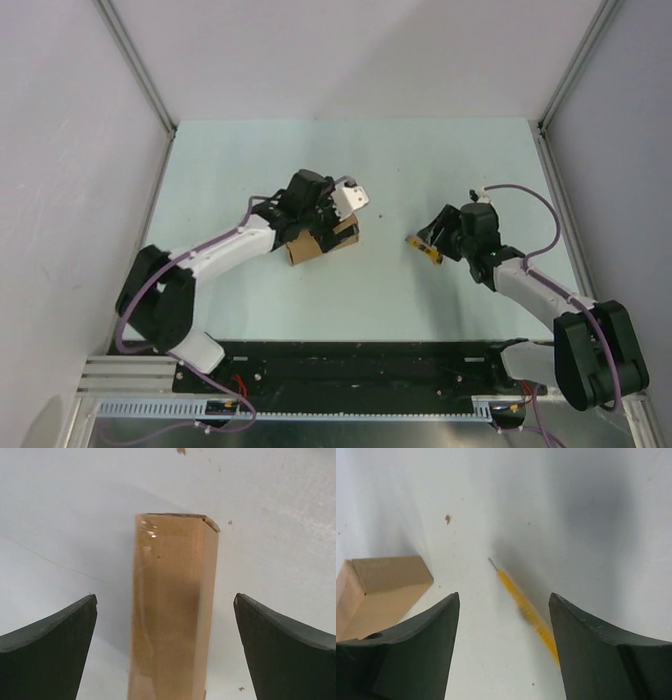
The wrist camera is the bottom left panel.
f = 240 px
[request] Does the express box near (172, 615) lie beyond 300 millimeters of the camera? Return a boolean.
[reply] false
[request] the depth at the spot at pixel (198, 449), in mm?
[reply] 242 millimeters
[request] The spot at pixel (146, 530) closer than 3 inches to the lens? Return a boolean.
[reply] false
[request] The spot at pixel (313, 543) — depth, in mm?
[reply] 223 millimeters
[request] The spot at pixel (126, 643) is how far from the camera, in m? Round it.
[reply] 0.28 meters
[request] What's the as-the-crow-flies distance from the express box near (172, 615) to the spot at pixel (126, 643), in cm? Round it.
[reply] 14 centimeters
